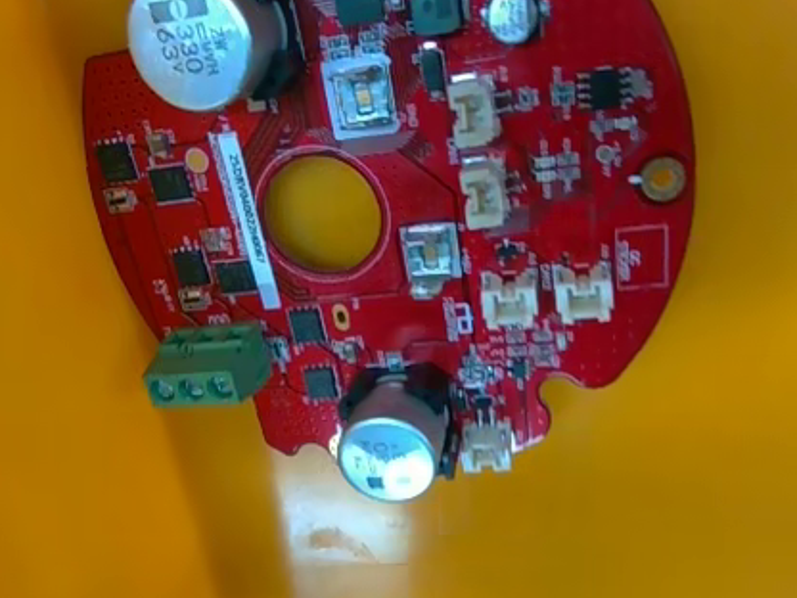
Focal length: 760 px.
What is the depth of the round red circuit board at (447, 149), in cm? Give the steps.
Actual size ≈ 9.1 cm
Opposite edges: (100, 226), (686, 97)
Size in the image = √((686 − 100)² + (226 − 97)²) = 600 px
Depth = focal length × actual size ÷ size in the image = 760 × 9.1 ÷ 600 = 11.5 cm
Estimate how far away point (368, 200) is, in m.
0.114
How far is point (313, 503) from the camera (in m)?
0.150
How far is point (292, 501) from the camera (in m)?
0.150
